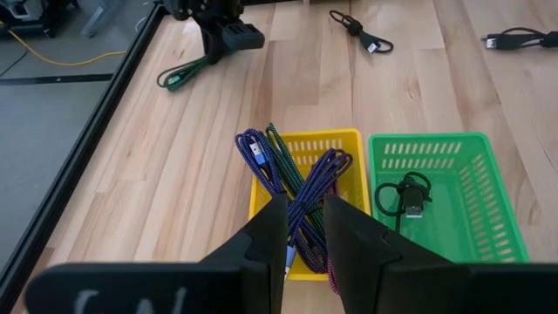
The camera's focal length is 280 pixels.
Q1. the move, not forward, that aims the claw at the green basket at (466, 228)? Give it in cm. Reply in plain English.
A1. Before approaching the green basket at (466, 228), the arm must first move 17.7 cm to the right and 10.7 cm down.

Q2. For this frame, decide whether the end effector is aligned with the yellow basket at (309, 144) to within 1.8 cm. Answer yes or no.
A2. no

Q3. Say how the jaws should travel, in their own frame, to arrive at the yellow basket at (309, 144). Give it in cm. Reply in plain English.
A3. In the end effector's own frame, reaching the yellow basket at (309, 144) takes a move of 2.0 cm to the right, 3.7 cm down and 20.8 cm forward.

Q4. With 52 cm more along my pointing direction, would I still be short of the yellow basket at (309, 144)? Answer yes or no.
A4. no

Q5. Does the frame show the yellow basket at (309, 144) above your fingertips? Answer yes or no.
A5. Yes.

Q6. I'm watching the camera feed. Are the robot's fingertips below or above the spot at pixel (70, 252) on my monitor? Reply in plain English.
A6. The robot's fingertips appear above the spot at pixel (70, 252) in the image.

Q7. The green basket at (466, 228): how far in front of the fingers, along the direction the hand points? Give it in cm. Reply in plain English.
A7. The fingertips would come level with the green basket at (466, 228) after a forward move of 14.8 cm.

